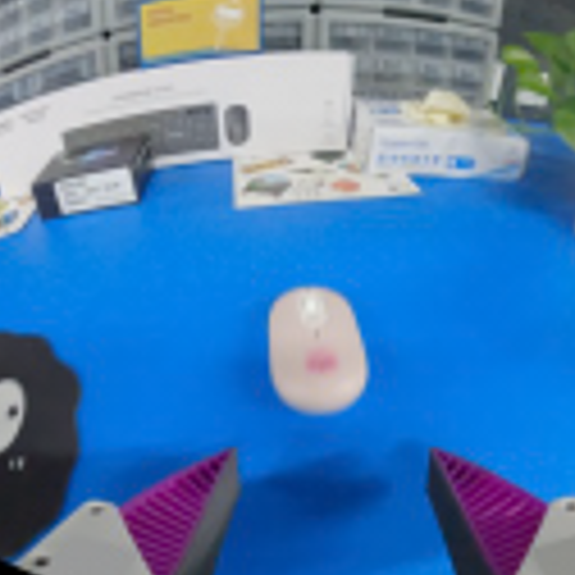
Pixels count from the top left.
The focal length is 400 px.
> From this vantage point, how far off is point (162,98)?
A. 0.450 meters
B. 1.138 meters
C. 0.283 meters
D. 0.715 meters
A. 0.450 meters
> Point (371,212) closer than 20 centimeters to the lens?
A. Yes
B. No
B. No
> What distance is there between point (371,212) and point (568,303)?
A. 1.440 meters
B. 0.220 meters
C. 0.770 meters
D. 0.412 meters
B. 0.220 meters
